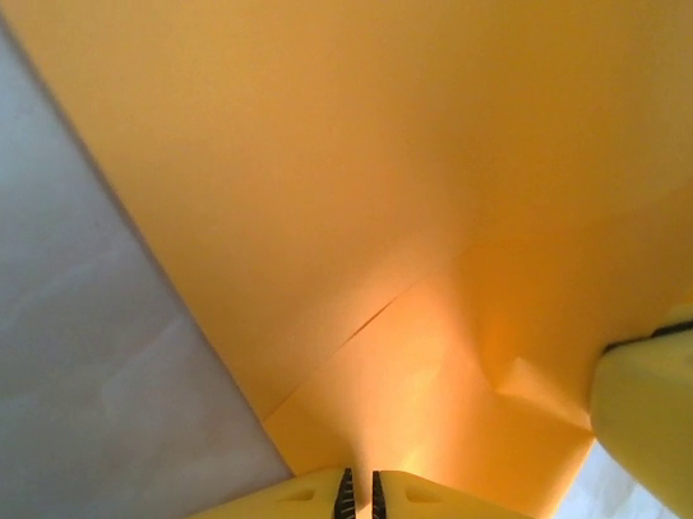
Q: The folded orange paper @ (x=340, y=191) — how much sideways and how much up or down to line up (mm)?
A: left by 3, up by 54
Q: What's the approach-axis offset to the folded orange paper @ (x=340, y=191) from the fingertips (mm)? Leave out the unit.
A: 8
